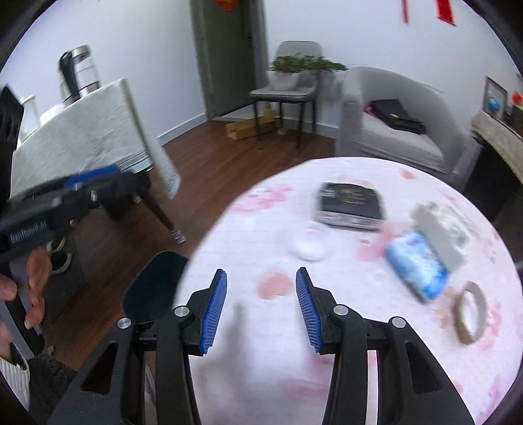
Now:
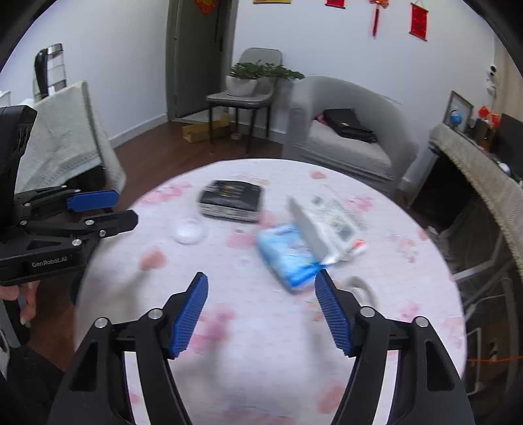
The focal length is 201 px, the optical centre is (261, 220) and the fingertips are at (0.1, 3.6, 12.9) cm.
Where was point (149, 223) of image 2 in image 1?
[255, 236]
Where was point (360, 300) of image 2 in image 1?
[468, 303]
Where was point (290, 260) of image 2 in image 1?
[425, 271]
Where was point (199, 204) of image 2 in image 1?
[321, 213]
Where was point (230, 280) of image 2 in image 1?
[371, 298]
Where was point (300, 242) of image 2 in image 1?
[428, 251]
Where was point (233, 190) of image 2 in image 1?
[351, 194]
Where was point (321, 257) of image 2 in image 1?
[450, 265]
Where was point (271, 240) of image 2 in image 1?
[406, 250]
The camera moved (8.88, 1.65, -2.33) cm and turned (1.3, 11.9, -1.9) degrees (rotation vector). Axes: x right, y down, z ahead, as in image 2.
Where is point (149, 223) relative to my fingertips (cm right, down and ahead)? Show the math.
Same point in image 1: (255, 236)
Lens distortion: too large to triangulate
Depth ≈ 21.7 cm
Right of the camera ≈ -13.6 cm
Down from the camera ≈ 0.3 cm
From the fingertips = (right, down, depth) − fingertips = (-13.6, 0.3, 21.7) − (0.1, 3.6, 12.9) = (-13.7, -3.3, 8.8) cm
Is that point where the fingertips would close? no
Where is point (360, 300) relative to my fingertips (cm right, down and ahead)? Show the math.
Same point in image 1: (468, 303)
Lens distortion: too large to triangulate
Depth ≈ 17.0 cm
Right of the camera ≈ 9.9 cm
Down from the camera ≈ 8.0 cm
From the fingertips = (right, down, depth) − fingertips = (9.9, 8.0, 17.0) − (0.1, 3.6, 12.9) = (9.8, 4.4, 4.1) cm
Is that point where the fingertips would close? no
